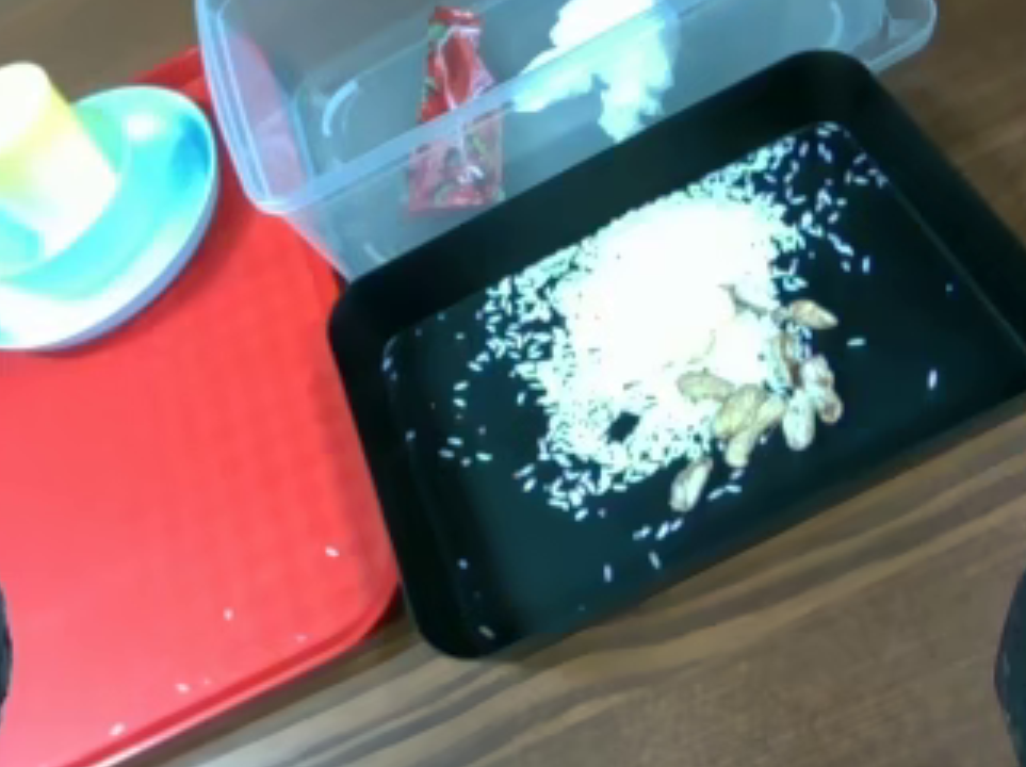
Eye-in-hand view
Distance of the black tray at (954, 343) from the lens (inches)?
16.2
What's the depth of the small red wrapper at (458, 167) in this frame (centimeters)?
45.9
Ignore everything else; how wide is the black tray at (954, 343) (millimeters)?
180
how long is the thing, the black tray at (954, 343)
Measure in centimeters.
27.0
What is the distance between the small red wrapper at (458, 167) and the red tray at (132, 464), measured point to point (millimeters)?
223
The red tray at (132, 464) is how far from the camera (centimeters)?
51.0
